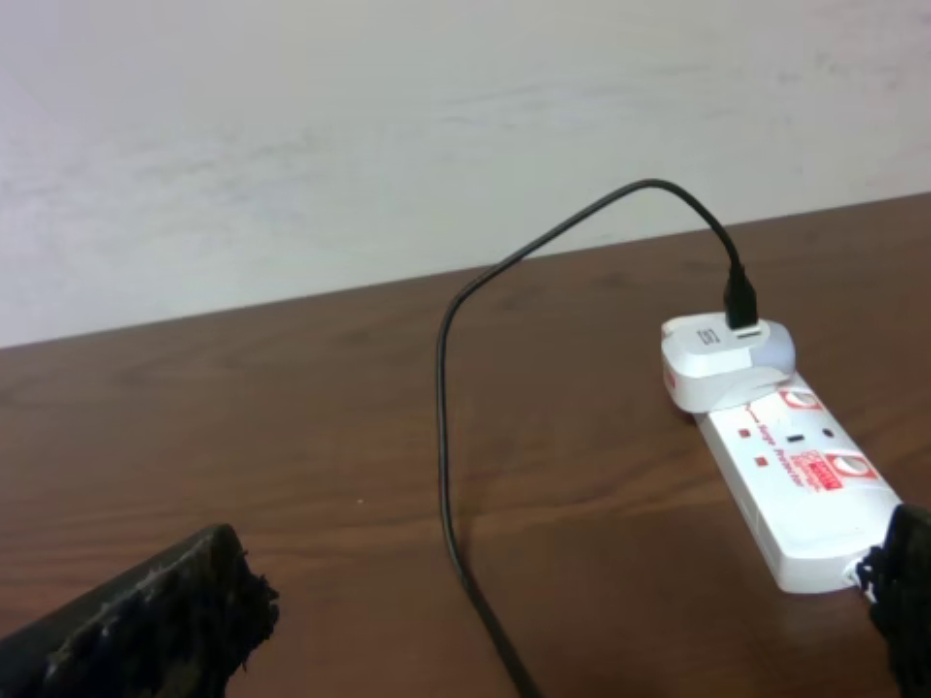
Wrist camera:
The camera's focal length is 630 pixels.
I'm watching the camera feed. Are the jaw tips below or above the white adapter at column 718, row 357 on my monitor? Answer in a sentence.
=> In the image, the jaw tips are below the white adapter at column 718, row 357.
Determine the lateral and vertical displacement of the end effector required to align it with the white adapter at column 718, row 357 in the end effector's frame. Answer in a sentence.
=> Move the gripper 0.09 meters right and 0.07 meters down.
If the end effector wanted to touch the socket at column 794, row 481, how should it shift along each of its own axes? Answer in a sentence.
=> The TCP reaches the socket at column 794, row 481 after a tool-frame translation of 0.11 meters right, 0.10 meters down and 0.16 meters forward.
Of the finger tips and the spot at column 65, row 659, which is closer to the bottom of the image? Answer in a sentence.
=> The spot at column 65, row 659 is nearer the bottom of the image than the finger tips.
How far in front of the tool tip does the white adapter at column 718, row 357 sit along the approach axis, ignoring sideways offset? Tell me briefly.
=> Close to 0.23 meters.
